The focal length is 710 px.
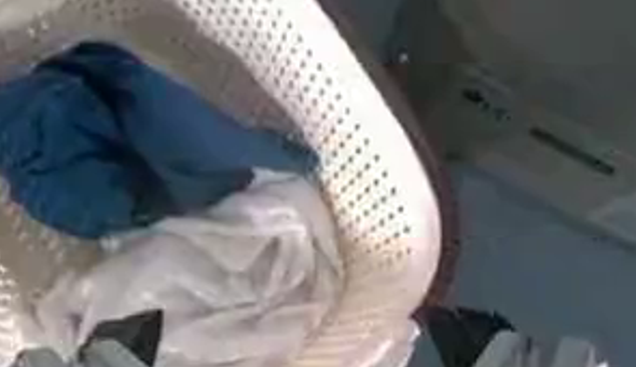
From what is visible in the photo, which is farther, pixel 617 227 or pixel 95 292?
pixel 617 227

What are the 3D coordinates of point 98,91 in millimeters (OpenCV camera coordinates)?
(-180, -75, 569)

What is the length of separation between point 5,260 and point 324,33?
306 mm

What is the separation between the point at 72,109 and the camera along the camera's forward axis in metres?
0.542

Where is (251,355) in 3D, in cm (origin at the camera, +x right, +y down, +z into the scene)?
(-5.0, 12.6, 52.5)

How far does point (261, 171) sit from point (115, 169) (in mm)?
117

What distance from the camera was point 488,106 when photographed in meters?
0.622

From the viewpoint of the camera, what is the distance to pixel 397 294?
1.530 ft

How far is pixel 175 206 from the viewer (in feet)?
1.891

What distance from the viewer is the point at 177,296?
1.729 ft

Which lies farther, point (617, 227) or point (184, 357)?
point (617, 227)

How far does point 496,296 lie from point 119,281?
34.7 cm

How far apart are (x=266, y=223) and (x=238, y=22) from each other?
0.553 ft

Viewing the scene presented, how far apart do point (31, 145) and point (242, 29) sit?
0.628 feet

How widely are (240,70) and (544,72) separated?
24.7 centimetres

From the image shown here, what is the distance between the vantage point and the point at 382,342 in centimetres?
41.3

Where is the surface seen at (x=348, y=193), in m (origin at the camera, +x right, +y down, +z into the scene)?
(0.022, 0.007, 0.554)

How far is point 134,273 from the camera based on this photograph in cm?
52.3

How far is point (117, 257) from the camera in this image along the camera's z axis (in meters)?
0.537

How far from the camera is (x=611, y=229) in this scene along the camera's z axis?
708mm

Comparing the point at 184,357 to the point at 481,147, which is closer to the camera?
the point at 184,357
